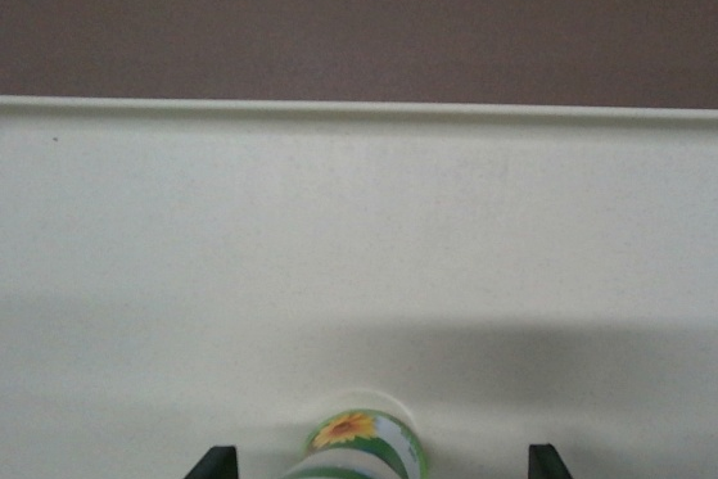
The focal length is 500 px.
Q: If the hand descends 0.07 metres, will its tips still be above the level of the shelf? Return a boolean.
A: False
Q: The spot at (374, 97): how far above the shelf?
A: 0.000 metres
